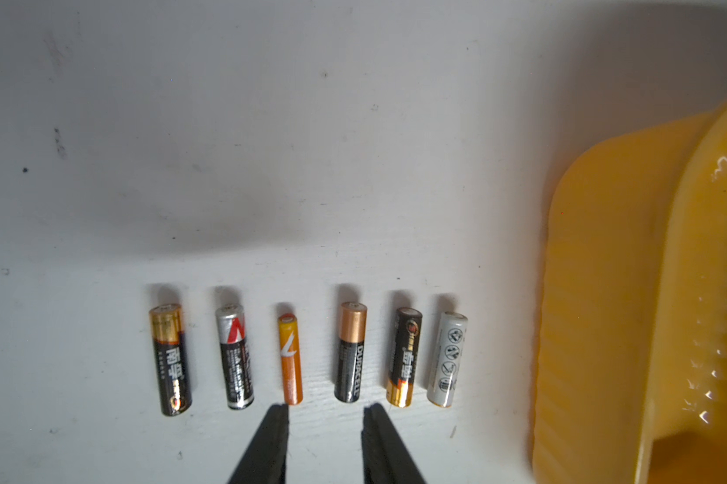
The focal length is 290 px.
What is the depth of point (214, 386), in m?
0.155
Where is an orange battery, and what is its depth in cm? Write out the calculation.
Position in the image: (289, 342)
Edges: (287, 313), (294, 404)
Size in pixels = √((294 - 287)² + (404 - 313)²) = 91 px
Actual size ≈ 4.5 cm
Depth = focal length × actual size / size in pixels = 290 × 4.5 / 91 = 14.3 cm
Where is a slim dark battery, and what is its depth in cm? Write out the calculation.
Position in the image: (167, 315)
Edges: (164, 305), (178, 414)
Size in pixels = √((178 - 164)² + (414 - 305)²) = 110 px
Actual size ≈ 5.0 cm
Depth = focal length × actual size / size in pixels = 290 × 5.0 / 110 = 13.2 cm
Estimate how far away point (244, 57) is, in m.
0.136
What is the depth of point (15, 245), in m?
0.132
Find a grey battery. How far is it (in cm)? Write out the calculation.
Position in the image: (453, 322)
Edges: (438, 405), (455, 312)
Size in pixels = √((455 - 438)² + (405 - 312)²) = 95 px
Actual size ≈ 5.0 cm
Depth = focal length × actual size / size in pixels = 290 × 5.0 / 95 = 15.3 cm
